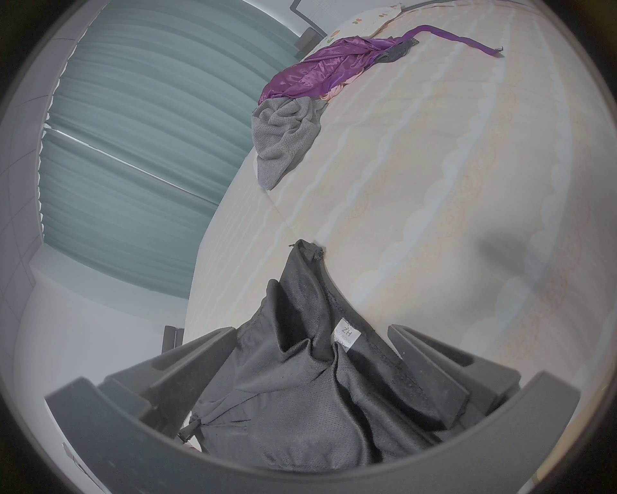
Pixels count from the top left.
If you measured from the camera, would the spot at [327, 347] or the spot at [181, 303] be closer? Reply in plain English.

Going with the spot at [327, 347].

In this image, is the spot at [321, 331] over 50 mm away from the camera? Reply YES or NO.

YES

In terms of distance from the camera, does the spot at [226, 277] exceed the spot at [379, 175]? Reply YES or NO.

YES

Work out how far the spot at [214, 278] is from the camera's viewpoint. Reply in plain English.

Around 474 mm.

